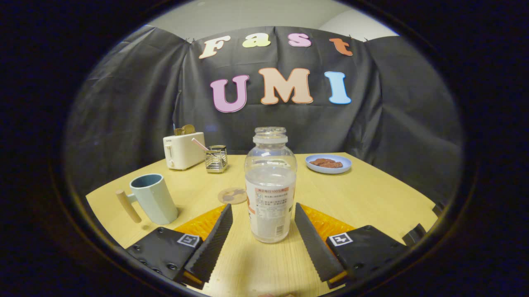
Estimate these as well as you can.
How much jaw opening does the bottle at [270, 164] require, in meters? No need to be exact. 0.05 meters.
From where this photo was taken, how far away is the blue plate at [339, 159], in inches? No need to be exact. 21 inches.
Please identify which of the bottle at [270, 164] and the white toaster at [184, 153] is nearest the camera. The bottle.
